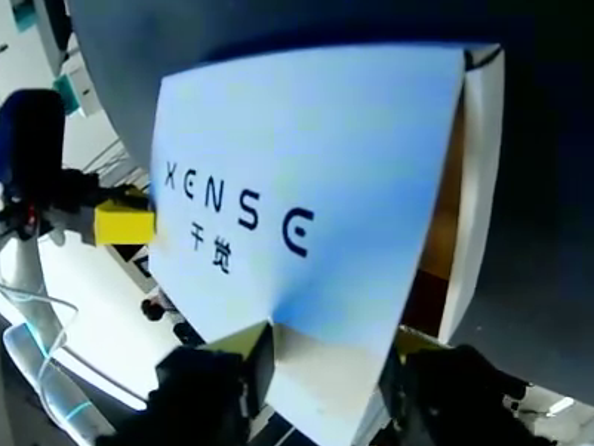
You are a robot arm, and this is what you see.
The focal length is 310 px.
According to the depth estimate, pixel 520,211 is 11.0 centimeters from the camera.
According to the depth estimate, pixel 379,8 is 9.8 centimeters from the camera.
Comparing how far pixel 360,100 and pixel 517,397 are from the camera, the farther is pixel 517,397.
